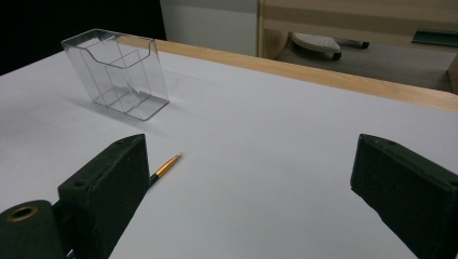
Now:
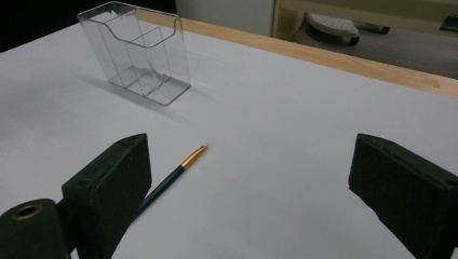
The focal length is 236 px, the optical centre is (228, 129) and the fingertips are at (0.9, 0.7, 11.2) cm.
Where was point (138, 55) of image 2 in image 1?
[117, 76]
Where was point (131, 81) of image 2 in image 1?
[113, 100]
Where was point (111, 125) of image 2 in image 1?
[93, 141]
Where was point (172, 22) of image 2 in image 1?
[147, 44]
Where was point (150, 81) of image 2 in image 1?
[130, 99]
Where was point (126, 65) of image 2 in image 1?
[108, 85]
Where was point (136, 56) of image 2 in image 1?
[115, 77]
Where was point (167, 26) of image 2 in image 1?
[145, 48]
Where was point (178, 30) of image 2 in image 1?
[153, 51]
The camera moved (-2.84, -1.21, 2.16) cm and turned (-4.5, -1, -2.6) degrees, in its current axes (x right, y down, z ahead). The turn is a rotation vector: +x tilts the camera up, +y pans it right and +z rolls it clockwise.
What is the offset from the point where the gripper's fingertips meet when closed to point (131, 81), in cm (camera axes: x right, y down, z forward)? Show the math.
Match in image 1: (113, 100)
Lens distortion: small
Without the rotation = (113, 100) rotated by (4.5, 1, 2.6) degrees = (118, 76)
Disparity in x = 118 − 131 = -13 px
Pixels from centre = 118 − 228 = -110 px
Depth = (focal length × move right − pixels from centre × move ahead) / disparity = (236 × (-2.84) − (-110) × 2.16) / (-13) = (-670.24 − (-237.6)) / (-13) = -432.64 / (-13) = 33.3 cm
Right of the camera ≈ -13.8 cm
Down from the camera ≈ -6.8 cm
Offset = (right, down, depth) − fingertips = (-13.8, -6.8, 33.3) − (0.9, 0.7, 11.2) = (-14.7, -7.5, 22.1) cm
Would closing now pinch that exact spot? no
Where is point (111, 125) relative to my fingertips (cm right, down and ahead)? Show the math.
Match in image 1: (93, 141)
Lens distortion: small
Without the rotation = (93, 141) rotated by (4.5, 1, 2.6) degrees = (98, 116)
Disparity in x = 98 − 111 = -13 px
Pixels from centre = 98 − 228 = -130 px
Depth = (focal length × move right − pixels from centre × move ahead) / disparity = (236 × (-2.84) − (-130) × 2.16) / (-13) = (-670.24 − (-280.8)) / (-13) = -389.44 / (-13) = 30.0 cm
Right of the camera = (x − centre x) × depth / focal length = (111 − 228) × 30.0 / 236 = -14.9 cm
Down from the camera = (y − centre y) × depth / focal length = (125 − 129) × 30.0 / 236 = -0.5 cm
Offset = (right, down, depth) − fingertips = (-14.9, -0.5, 30.0) − (0.9, 0.7, 11.2) = (-15.8, -1.2, 18.8) cm
Would closing now pinch that exact spot? no
